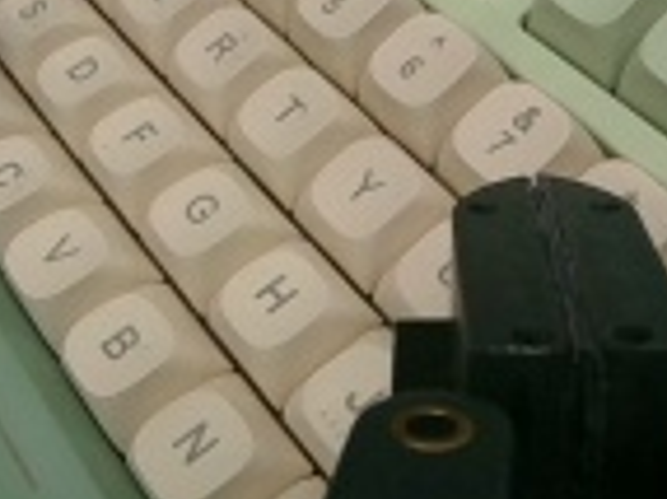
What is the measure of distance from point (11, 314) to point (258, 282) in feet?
0.125

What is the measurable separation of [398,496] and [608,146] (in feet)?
0.267

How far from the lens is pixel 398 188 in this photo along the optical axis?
0.452ft

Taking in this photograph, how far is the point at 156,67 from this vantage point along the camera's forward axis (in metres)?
0.169

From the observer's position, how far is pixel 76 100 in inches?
6.42

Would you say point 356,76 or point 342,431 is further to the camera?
point 356,76

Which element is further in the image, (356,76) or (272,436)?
(356,76)

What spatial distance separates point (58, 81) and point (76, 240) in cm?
3.2

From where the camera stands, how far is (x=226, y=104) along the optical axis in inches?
6.15

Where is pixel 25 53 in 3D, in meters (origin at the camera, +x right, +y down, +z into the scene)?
(-0.050, -0.033, 0.172)

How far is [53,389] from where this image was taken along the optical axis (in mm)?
140

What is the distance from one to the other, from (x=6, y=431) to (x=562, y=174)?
79 millimetres

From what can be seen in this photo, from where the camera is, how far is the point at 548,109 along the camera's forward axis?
134 mm

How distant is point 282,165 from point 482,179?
30 millimetres

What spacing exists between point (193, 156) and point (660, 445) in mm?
94

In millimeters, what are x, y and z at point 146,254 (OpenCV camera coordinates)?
(-27, 0, 152)

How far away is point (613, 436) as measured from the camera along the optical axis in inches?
2.90

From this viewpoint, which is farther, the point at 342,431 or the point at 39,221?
the point at 39,221

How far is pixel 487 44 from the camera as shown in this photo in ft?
0.496

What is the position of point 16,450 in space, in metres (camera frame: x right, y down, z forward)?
(-0.039, 0.025, 0.134)

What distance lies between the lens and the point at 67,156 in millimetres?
164
